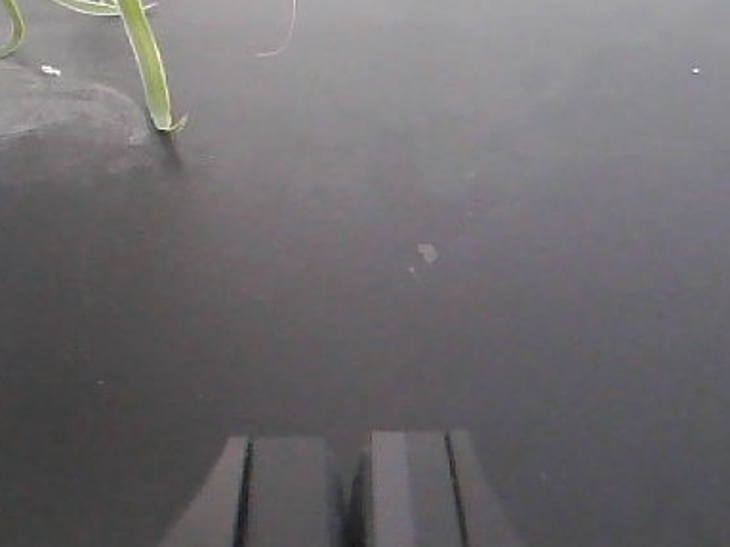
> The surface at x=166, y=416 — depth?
It's 32.6 cm away.
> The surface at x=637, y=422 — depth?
It's 32.9 cm away.
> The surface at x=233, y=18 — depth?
It's 65.2 cm away.
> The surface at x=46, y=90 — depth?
It's 54.6 cm away.
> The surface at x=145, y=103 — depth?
It's 53.4 cm away.
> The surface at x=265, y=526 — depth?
It's 10.0 cm away.
